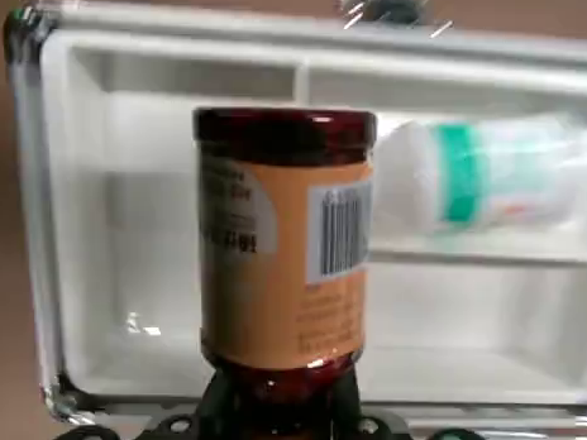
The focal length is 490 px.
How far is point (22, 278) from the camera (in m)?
0.309
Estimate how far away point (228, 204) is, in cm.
11.1
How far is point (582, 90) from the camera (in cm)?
18.3
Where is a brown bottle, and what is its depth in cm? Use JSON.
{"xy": [285, 173], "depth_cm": 10.5}
